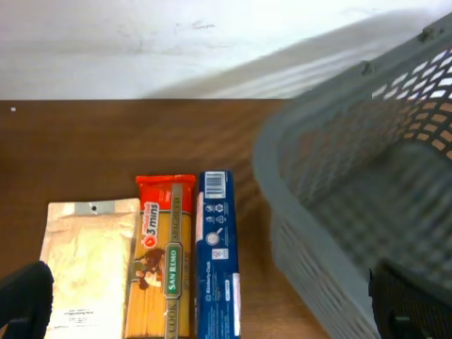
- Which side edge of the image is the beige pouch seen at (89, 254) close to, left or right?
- left
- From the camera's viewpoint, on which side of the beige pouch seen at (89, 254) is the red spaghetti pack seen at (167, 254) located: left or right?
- right
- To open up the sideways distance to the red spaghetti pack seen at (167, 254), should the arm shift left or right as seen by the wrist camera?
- right
